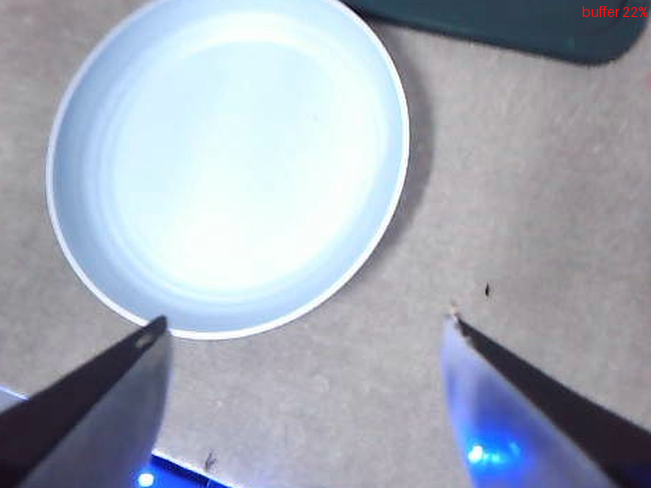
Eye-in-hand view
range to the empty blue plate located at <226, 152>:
36 cm
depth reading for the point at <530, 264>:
31 cm
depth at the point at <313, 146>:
35 cm
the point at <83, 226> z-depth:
35 cm
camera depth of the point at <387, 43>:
35 cm
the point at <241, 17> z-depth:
36 cm
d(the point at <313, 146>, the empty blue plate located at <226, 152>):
5 cm
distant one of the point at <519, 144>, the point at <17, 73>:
the point at <17, 73>
